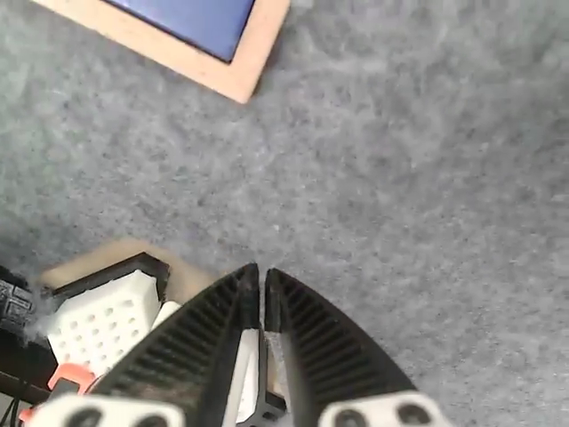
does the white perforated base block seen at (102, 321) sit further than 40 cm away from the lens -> no
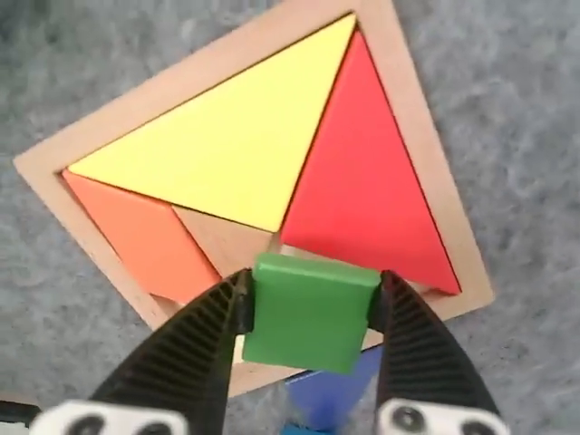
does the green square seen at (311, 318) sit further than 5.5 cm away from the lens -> yes
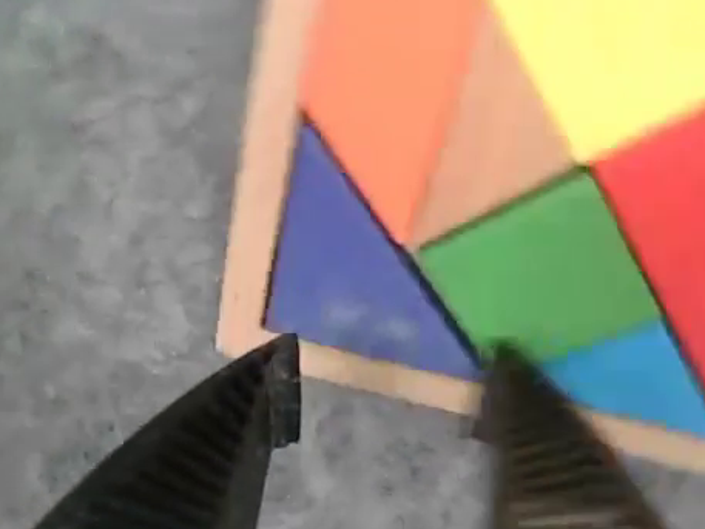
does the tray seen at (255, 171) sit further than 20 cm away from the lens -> no
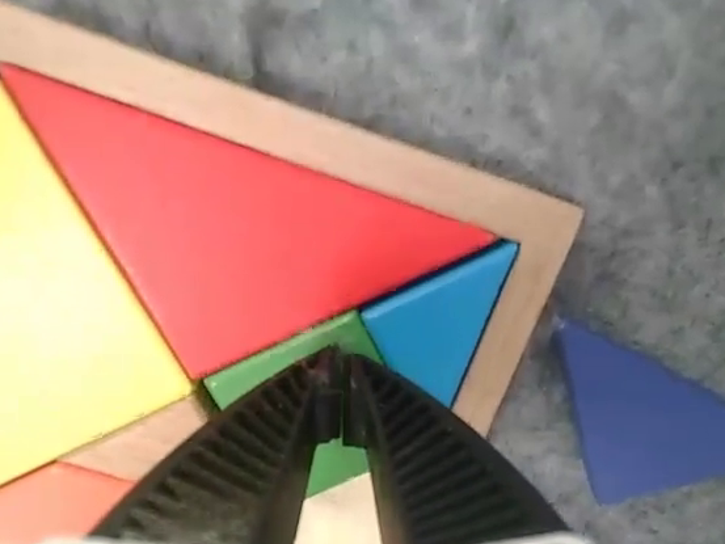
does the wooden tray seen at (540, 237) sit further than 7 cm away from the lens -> yes
